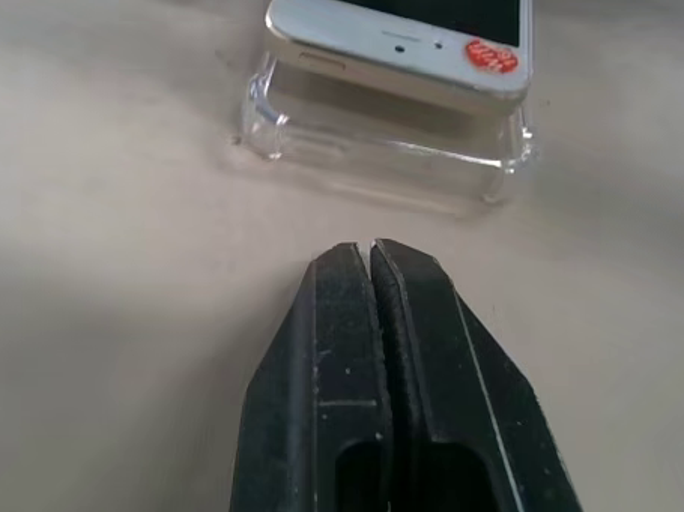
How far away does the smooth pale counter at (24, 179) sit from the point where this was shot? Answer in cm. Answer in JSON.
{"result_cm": 10.1}
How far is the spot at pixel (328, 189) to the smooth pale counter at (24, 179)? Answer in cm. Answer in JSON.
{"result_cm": 5.5}
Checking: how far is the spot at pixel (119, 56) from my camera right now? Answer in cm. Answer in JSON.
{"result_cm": 12.0}
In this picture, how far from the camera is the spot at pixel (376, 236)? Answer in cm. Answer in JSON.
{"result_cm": 11.0}
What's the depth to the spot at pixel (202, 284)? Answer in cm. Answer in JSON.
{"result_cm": 9.8}
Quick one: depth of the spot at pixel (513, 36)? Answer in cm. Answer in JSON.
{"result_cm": 12.1}
